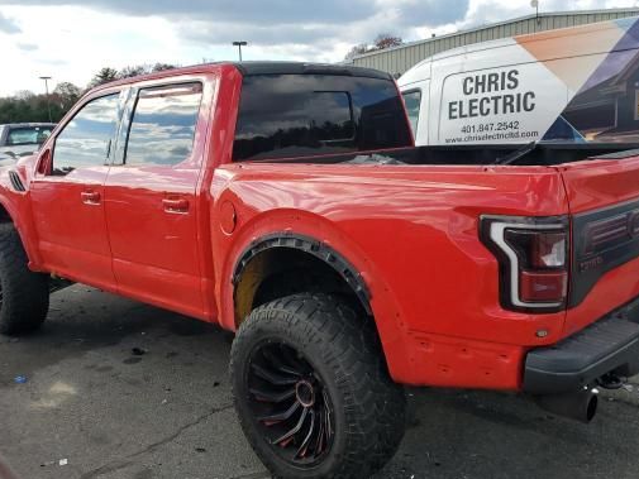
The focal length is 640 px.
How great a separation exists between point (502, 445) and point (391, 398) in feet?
3.33

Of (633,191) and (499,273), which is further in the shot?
(633,191)

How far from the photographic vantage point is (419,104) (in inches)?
274

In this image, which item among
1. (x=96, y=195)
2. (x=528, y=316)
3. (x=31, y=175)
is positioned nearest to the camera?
(x=528, y=316)

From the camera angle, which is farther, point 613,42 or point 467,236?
point 613,42

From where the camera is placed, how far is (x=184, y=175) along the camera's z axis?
338 cm

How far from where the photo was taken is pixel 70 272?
452 cm

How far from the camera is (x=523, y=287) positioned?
2110mm

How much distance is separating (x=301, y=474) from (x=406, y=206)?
1.28 m

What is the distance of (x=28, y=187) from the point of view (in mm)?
4786

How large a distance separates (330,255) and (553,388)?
98 cm

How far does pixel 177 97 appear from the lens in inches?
142

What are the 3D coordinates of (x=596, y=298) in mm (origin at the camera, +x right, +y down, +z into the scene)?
(1033, 222, 2350)

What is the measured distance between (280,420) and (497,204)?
1.46m

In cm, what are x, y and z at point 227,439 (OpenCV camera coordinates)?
(-50, 108, 341)

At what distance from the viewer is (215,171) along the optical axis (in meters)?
3.23

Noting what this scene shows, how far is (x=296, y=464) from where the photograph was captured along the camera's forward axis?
279 centimetres

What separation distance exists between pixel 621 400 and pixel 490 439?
3.10ft

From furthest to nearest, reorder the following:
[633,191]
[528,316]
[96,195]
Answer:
[96,195] → [633,191] → [528,316]

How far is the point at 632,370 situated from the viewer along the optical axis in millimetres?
2385

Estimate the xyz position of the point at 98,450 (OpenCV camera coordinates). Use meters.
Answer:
(-1.17, 1.11, 3.36)

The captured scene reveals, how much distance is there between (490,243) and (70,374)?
11.1 feet

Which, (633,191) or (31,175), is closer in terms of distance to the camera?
(633,191)
